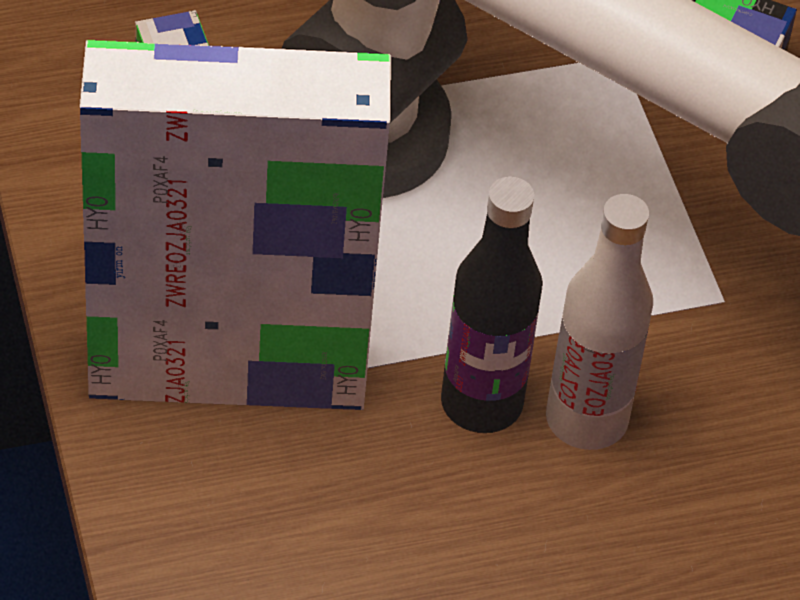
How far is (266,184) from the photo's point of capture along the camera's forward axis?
1982 millimetres

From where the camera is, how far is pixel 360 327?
82.75 inches

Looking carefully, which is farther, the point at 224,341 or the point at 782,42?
the point at 782,42

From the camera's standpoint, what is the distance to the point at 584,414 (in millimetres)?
2140

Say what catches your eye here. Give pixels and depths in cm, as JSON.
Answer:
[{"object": "bottle", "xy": [603, 333], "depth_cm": 206.5}]

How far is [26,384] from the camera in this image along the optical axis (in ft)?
10.42

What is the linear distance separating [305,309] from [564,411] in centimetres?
20.5

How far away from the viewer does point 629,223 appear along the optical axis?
200.2 cm

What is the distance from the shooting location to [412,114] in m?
2.29

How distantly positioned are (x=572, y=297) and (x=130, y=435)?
13.13 inches

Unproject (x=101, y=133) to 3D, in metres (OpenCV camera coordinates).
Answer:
(-0.190, -0.106, 1.943)

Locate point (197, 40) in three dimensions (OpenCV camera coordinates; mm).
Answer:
(-155, -199, 2338)

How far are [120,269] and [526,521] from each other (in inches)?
13.26

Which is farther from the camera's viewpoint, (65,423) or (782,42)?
(782,42)

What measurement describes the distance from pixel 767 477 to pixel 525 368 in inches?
7.59

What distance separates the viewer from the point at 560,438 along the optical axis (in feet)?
7.14

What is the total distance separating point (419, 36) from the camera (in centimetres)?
220.2

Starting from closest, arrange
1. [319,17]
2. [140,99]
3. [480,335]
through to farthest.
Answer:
[140,99] < [480,335] < [319,17]
